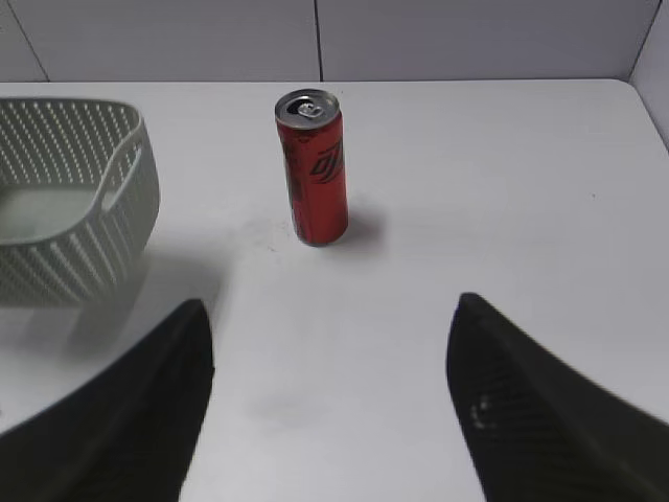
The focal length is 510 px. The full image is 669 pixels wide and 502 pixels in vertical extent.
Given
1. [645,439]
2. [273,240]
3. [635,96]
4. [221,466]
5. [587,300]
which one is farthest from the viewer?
[635,96]

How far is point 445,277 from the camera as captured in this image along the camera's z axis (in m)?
0.464

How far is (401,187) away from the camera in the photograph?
54.3 centimetres

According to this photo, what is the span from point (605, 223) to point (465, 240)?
0.132 meters

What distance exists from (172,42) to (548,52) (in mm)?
471

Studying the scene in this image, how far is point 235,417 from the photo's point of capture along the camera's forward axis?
15.62 inches

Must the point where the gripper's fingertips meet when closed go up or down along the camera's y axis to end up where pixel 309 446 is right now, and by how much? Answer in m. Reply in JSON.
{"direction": "down", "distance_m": 0.132}

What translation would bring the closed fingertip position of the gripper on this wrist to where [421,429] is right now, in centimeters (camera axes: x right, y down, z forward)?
(6.4, 12.0, 25.9)

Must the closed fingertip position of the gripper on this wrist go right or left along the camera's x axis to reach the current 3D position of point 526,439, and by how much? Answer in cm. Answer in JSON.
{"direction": "right", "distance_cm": 3.1}

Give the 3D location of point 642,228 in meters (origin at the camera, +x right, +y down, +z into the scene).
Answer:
(0.284, -0.003, 0.480)

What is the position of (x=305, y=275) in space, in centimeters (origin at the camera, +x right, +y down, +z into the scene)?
(-2.9, 4.1, 47.9)

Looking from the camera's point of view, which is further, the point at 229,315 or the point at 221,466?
the point at 229,315

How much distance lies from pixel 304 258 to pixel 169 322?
38.8 cm

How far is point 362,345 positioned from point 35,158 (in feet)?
1.061

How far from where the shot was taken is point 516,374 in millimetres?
86

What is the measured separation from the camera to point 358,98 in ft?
2.146

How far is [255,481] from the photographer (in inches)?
14.44

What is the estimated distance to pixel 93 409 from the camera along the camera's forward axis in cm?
7.5

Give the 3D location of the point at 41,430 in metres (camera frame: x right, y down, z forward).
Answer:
(-0.040, 0.027, 0.069)

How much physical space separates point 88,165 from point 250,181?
0.173 meters

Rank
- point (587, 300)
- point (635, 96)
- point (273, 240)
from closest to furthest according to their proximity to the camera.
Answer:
point (587, 300), point (273, 240), point (635, 96)

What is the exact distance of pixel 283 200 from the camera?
54.5cm

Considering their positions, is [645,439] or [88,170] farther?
[88,170]

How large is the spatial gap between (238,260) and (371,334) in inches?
5.95

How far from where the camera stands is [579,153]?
0.553 metres

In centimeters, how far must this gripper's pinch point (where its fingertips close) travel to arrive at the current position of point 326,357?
31.1
